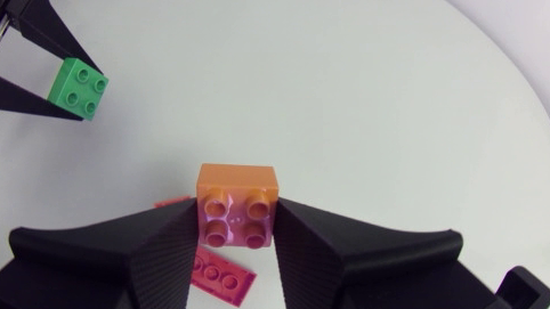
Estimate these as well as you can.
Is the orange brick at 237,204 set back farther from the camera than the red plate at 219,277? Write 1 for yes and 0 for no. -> 0
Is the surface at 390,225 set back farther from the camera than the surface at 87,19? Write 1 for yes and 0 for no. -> 0
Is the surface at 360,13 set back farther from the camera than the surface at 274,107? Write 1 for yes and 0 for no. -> 1
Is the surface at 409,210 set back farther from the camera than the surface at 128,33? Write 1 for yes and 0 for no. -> 0
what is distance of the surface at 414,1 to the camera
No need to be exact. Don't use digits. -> Thirty-six centimetres
